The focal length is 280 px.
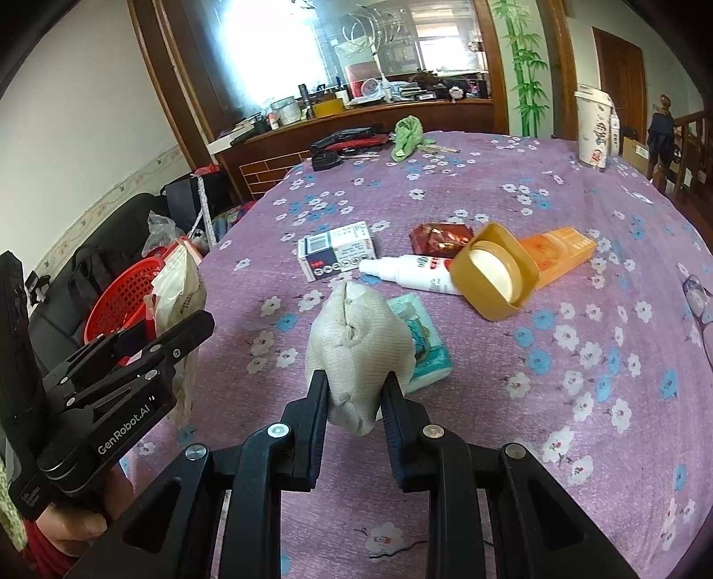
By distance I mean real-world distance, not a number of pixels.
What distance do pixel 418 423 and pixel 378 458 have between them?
9.2 cm

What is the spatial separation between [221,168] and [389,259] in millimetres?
1295

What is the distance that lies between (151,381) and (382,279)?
0.674ft

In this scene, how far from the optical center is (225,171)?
113.7cm

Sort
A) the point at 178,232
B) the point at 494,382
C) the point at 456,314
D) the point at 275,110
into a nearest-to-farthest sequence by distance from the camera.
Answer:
the point at 494,382 < the point at 456,314 < the point at 275,110 < the point at 178,232

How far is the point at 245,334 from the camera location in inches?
10.18

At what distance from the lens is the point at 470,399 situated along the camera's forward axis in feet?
0.536

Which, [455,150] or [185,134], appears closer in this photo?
[455,150]

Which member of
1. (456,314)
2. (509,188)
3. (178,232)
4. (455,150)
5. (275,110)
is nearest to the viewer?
(456,314)

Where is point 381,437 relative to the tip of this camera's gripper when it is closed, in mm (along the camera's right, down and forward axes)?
(18, 48, 34)

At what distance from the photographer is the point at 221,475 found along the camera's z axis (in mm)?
61

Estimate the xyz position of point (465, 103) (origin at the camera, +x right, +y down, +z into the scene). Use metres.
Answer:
(0.342, -0.612, 0.598)

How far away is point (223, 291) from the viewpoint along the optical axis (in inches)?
12.59

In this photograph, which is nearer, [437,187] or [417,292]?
[417,292]

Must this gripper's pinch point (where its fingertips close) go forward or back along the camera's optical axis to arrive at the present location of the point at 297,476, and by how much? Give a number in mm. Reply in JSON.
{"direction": "back", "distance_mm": 66}

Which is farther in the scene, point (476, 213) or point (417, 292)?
point (476, 213)

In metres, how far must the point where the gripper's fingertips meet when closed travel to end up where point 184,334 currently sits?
0.100

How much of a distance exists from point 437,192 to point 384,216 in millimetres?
98

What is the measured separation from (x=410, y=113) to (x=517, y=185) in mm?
534

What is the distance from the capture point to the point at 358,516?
0.422 ft

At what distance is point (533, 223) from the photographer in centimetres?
27.0

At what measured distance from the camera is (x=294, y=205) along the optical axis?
0.449m

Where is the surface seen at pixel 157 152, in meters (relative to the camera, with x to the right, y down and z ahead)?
(-1.174, -0.936, 1.128)

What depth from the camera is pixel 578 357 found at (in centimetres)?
15.3

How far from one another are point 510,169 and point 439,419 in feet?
1.475

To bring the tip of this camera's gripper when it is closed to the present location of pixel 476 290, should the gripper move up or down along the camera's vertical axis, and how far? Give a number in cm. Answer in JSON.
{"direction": "up", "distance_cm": 4.9}

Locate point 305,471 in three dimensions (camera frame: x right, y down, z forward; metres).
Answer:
(-0.013, 0.045, 0.065)
